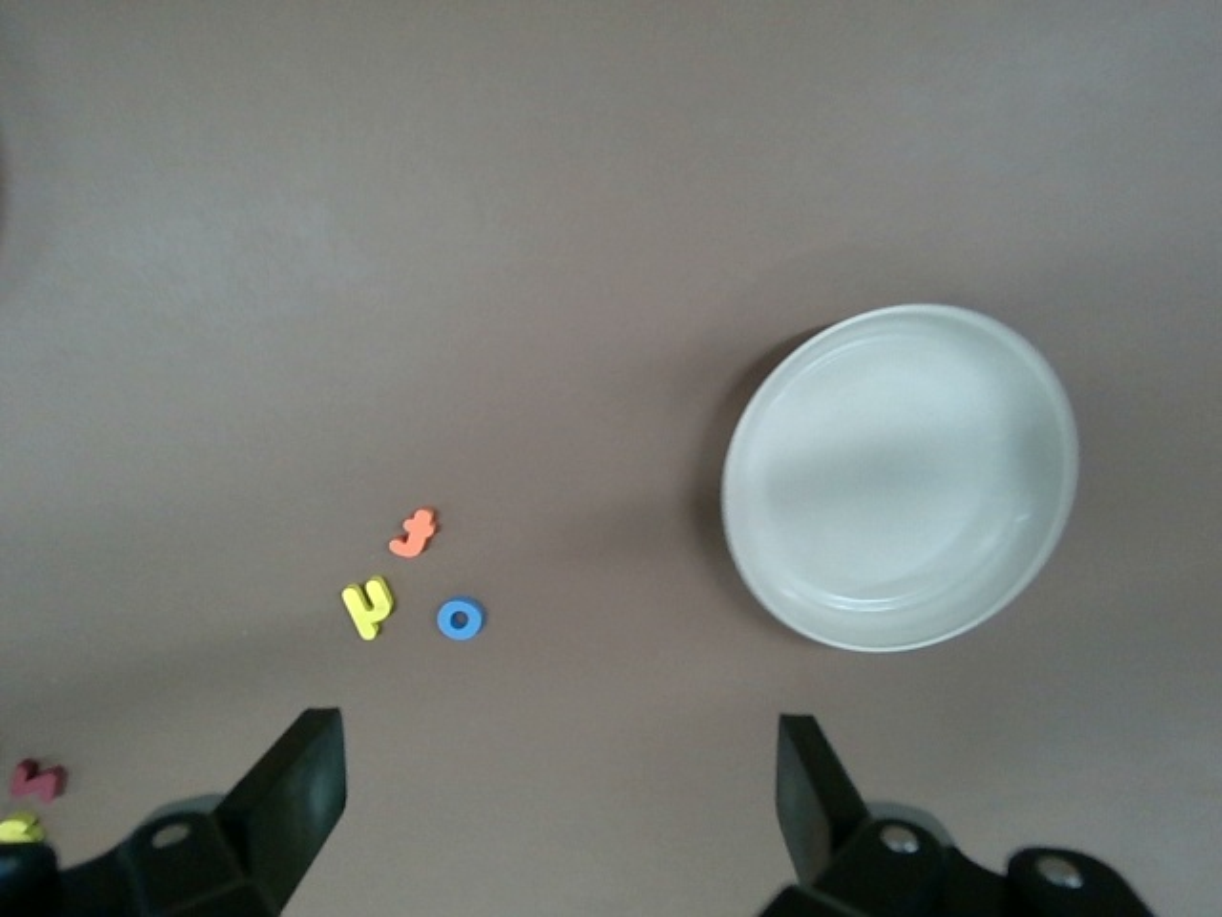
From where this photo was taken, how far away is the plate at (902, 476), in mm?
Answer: Approximately 423 millimeters.
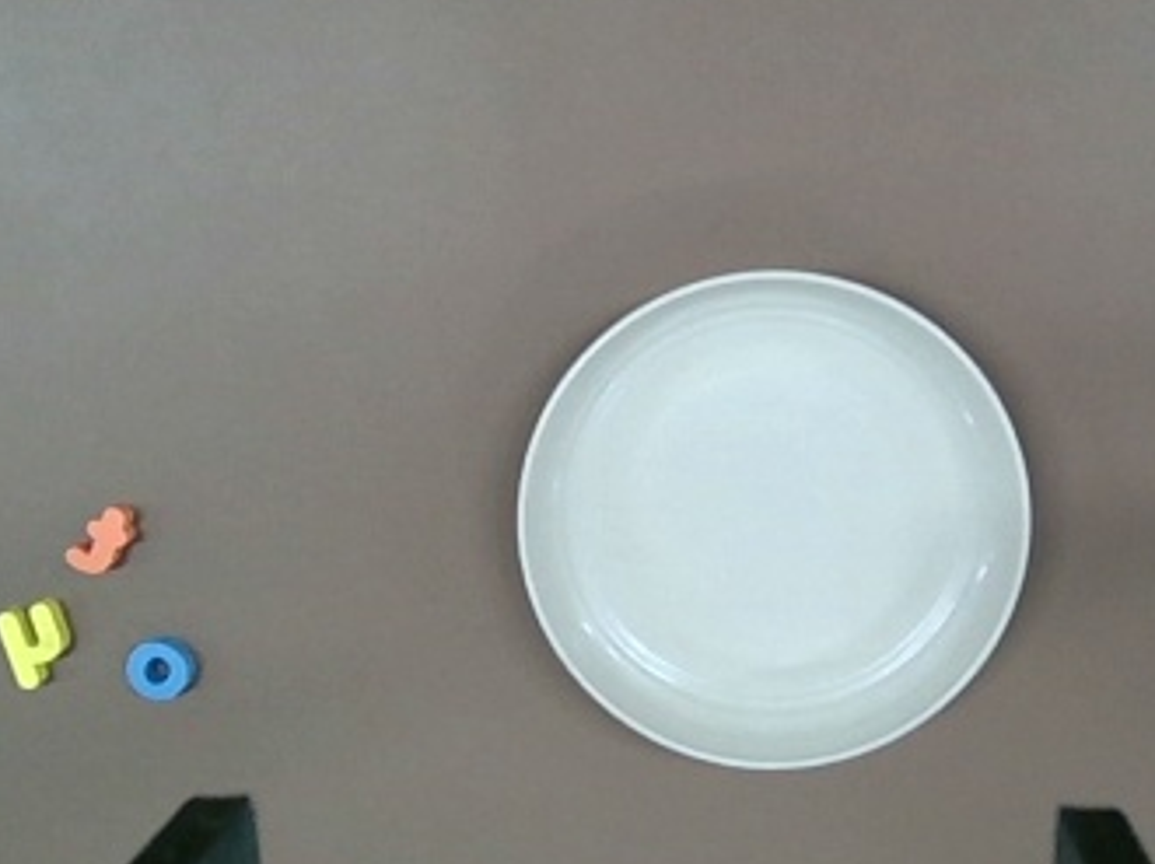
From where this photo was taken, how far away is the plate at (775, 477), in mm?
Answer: Approximately 540 millimeters.
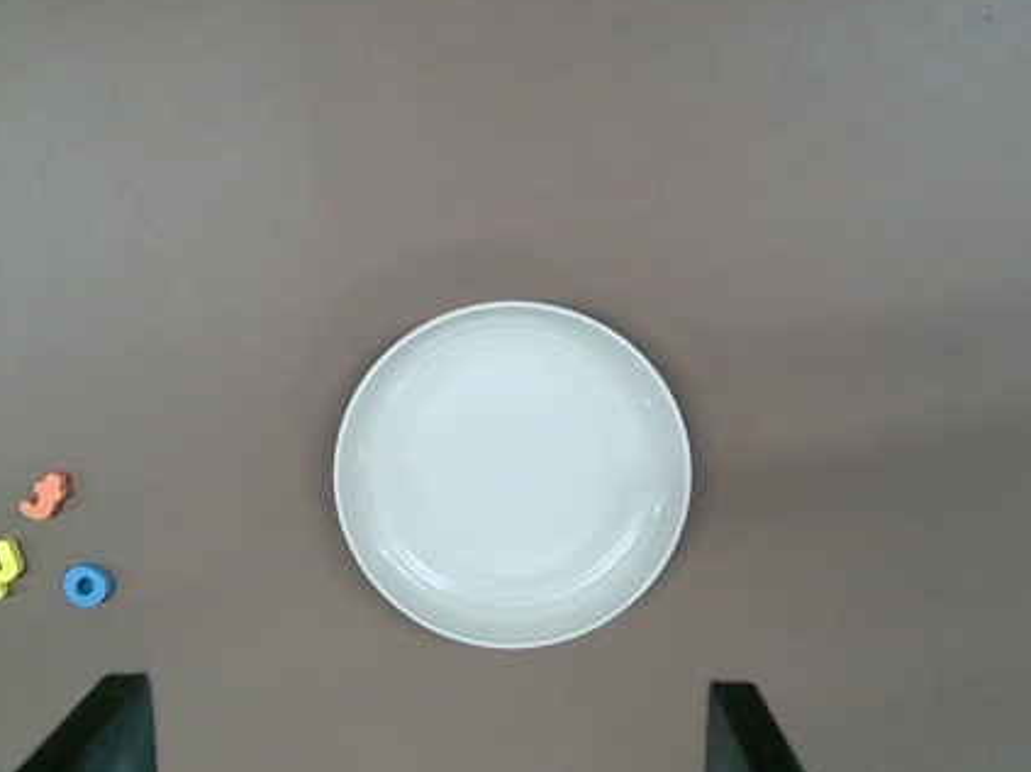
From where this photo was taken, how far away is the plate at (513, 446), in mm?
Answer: Approximately 539 millimeters.
